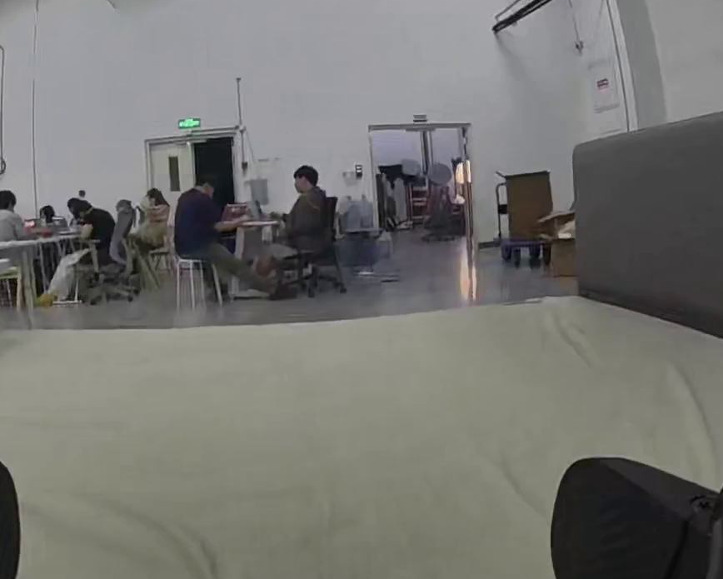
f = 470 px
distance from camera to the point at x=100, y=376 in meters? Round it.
0.9 meters.
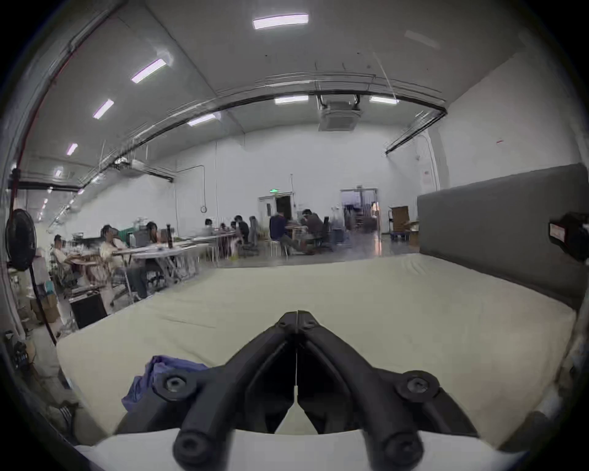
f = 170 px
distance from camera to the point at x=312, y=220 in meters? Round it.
4.4 meters.
